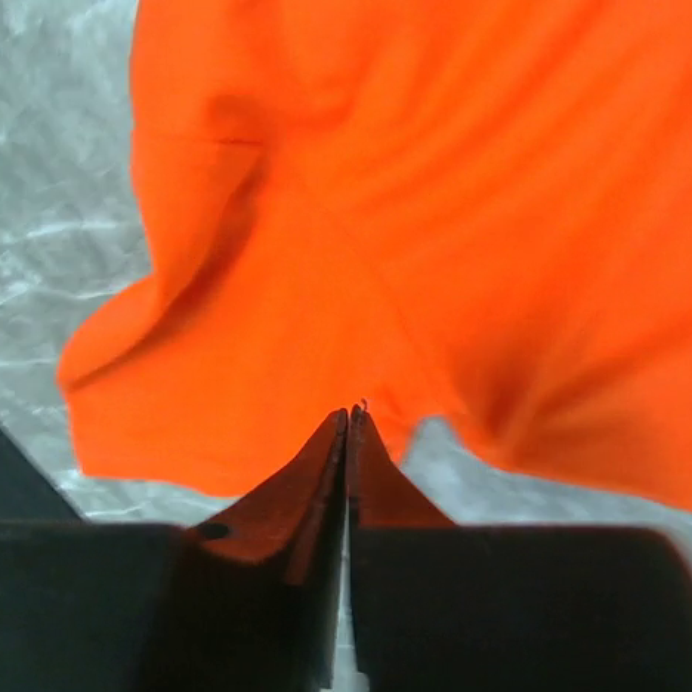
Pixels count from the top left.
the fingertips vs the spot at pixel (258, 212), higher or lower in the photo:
Lower.
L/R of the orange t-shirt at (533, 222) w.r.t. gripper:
Right.
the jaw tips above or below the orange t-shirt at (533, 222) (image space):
Below.
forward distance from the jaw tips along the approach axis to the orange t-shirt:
3.1 inches.
